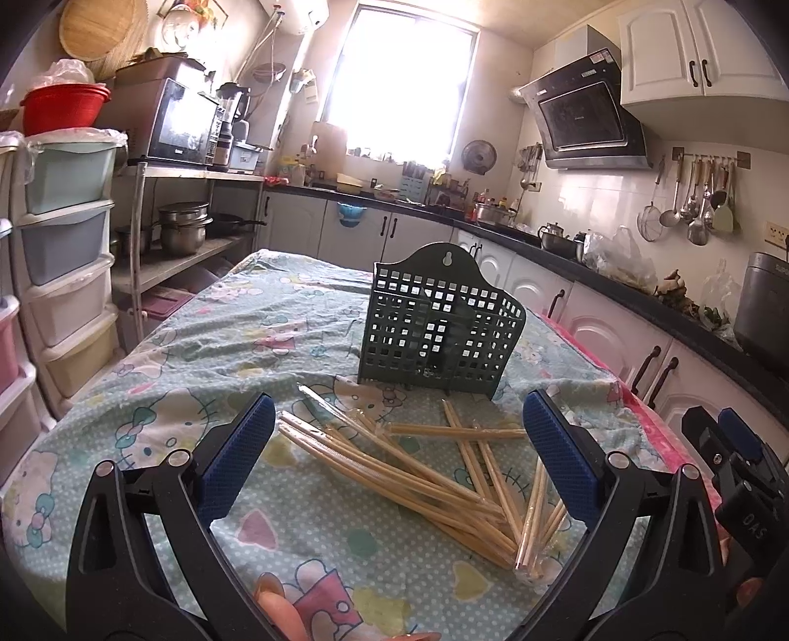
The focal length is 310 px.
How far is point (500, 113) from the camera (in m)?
2.083
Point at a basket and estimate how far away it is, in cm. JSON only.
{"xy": [437, 328], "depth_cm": 32.9}
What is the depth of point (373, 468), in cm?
21.3
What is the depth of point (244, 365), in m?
0.303
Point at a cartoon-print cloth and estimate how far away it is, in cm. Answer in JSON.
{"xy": [363, 568], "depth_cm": 13.8}
